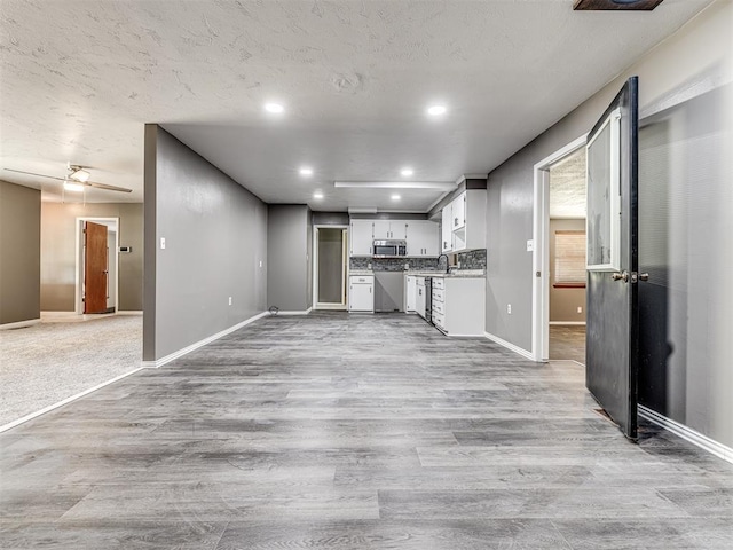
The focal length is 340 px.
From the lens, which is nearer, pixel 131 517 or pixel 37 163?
pixel 131 517

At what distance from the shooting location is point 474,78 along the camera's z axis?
8.26 feet

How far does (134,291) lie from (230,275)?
373 cm

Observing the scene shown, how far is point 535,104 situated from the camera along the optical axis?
2.93 metres

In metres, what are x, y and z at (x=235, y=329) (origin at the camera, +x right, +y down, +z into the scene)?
(-2.08, 0.86, 5.47)

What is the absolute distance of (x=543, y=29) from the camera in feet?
6.59

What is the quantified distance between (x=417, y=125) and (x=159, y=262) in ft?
9.45

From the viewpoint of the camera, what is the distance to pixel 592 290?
8.58 feet

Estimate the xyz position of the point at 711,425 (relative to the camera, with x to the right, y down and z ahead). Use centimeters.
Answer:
(183, 80, 182)

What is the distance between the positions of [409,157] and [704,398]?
353 cm

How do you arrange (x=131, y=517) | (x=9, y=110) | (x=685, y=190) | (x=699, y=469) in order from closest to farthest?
(x=131, y=517) < (x=699, y=469) < (x=685, y=190) < (x=9, y=110)

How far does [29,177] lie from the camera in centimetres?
541

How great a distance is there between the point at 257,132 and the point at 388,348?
2.82 m

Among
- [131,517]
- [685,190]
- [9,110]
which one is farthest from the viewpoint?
[9,110]

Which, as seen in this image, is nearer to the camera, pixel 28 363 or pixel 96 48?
pixel 96 48

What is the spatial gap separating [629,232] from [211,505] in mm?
2446

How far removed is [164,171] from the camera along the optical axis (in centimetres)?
350

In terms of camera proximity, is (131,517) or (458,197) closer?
(131,517)

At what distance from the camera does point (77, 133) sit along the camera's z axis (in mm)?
3719

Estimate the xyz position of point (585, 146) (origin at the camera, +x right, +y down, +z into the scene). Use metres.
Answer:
(1.80, -1.06, 2.83)

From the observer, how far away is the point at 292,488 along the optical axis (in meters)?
1.48

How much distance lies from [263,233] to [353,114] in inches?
180

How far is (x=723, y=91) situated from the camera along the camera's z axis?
179cm
